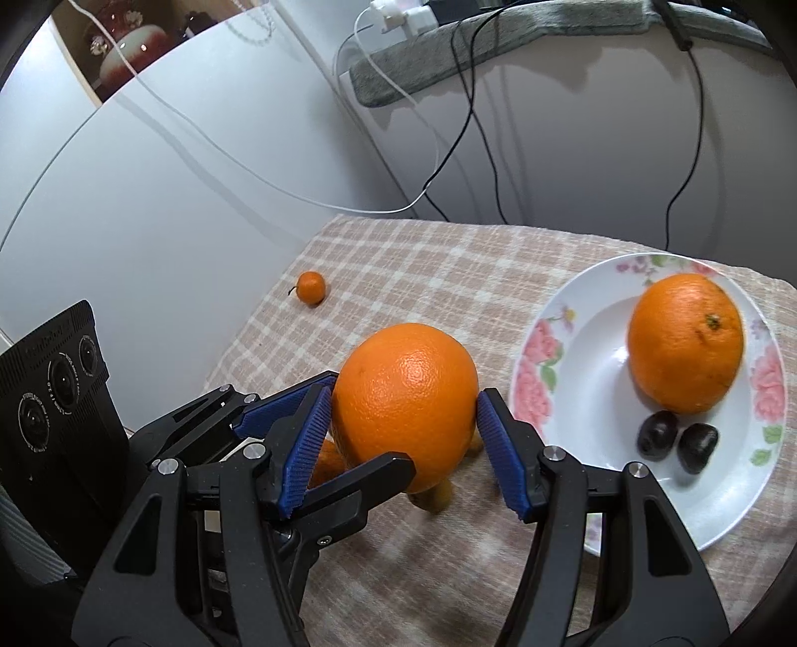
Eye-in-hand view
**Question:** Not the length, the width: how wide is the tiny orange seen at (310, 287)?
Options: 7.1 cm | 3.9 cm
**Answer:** 3.9 cm

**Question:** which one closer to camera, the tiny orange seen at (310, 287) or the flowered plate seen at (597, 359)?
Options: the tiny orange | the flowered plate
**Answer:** the flowered plate

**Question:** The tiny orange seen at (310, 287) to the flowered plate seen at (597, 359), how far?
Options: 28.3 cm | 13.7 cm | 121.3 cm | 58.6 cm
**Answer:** 28.3 cm

